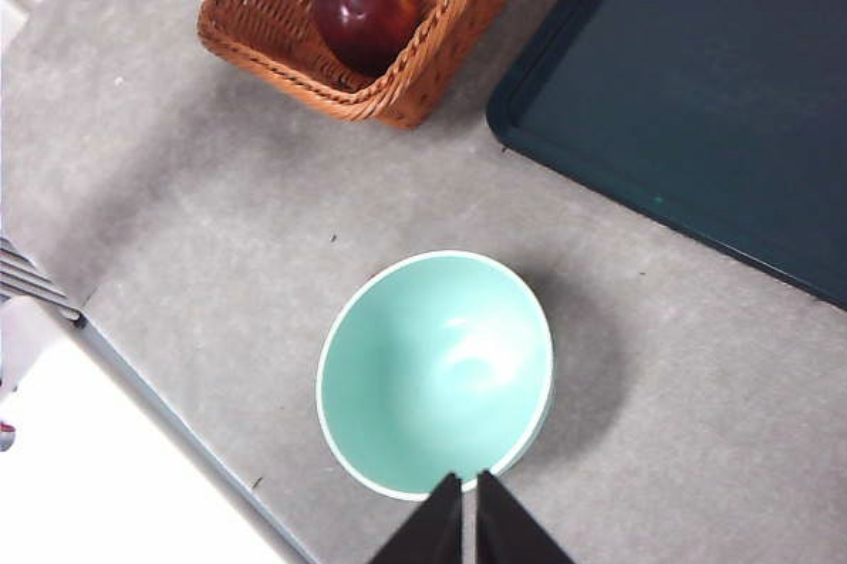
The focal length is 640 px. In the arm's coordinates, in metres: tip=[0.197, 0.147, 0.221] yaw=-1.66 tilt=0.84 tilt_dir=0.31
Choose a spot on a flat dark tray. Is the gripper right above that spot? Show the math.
Flat dark tray: at (739, 128)
Spot straight below the gripper: (638, 558)
Offset right in the image ≈ 0.072 m
Offset up in the image ≈ 0.210 m
Image right, in the arm's axes = (cos(yaw), sin(yaw)) = (cos(-1.66), sin(-1.66)) = (-0.089, -0.996)
Image up, in the arm's axes = (-sin(yaw), cos(yaw)) = (0.996, -0.089)
Move = offset right * image right + offset up * image up = 0.072 * (-0.089, -0.996) + 0.210 * (0.996, -0.089) = (0.203, -0.090) m
New position = tip + move = (0.197, 0.147) + (0.203, -0.090) = (0.400, 0.057) m
Distance to move = sqrt(0.203^2 + (-0.090)^2) = 0.222 m
Lined up (within 0.02 m)? 0.222 >= 0.02, so no
